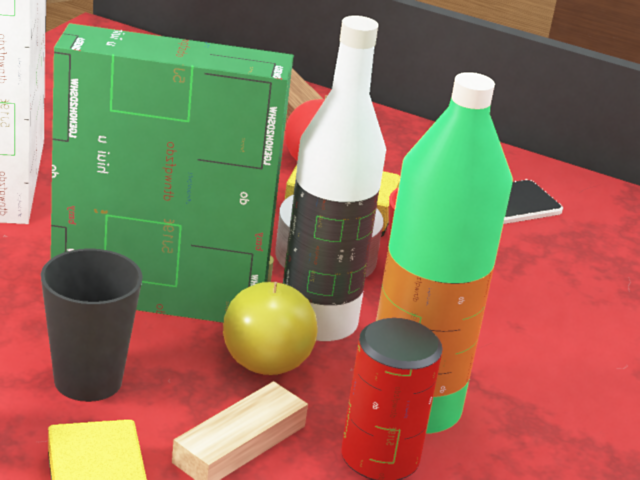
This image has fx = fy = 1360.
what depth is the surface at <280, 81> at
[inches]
44.6

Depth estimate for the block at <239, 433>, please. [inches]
43.1

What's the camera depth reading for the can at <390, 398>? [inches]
41.4

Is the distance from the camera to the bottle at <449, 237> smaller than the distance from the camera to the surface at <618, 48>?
Yes

